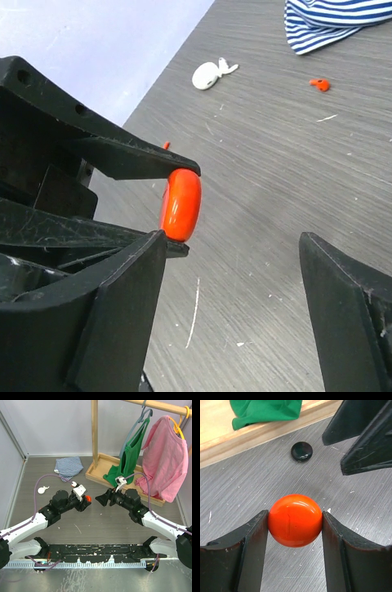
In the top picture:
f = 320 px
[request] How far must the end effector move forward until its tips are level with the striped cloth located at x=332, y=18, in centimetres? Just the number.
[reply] 35
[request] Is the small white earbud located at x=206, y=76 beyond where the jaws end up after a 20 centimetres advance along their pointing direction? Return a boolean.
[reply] True
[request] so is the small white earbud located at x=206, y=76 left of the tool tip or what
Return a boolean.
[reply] True
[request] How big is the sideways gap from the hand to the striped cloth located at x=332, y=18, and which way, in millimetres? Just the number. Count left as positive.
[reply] -123
